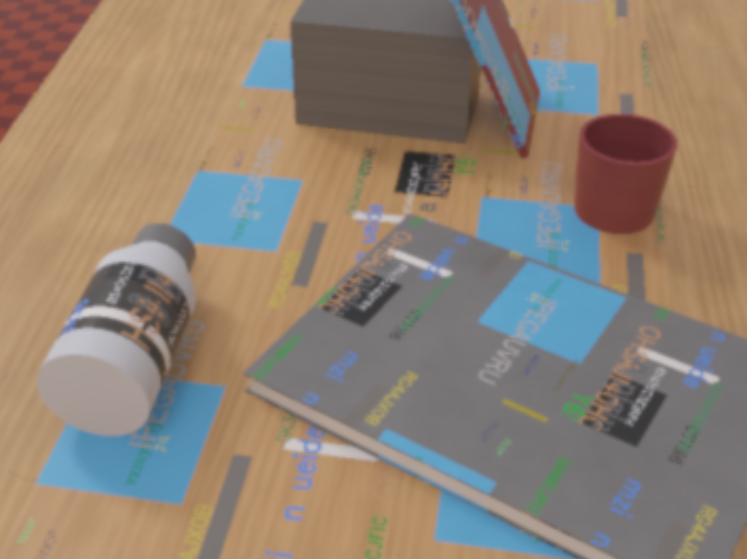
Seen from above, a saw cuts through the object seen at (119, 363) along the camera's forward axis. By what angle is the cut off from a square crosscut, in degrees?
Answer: 81
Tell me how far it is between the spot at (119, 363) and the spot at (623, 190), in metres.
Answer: 0.260
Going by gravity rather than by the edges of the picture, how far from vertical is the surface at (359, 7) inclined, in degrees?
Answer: 90
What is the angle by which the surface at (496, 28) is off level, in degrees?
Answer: 64
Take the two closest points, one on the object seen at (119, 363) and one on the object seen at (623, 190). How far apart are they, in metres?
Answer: 0.196
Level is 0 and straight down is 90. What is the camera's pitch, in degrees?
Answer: 40
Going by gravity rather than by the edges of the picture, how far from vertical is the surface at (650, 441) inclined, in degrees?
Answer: 90
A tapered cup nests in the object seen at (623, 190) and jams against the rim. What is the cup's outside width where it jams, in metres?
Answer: 0.043
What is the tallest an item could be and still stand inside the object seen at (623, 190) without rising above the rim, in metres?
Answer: 0.042
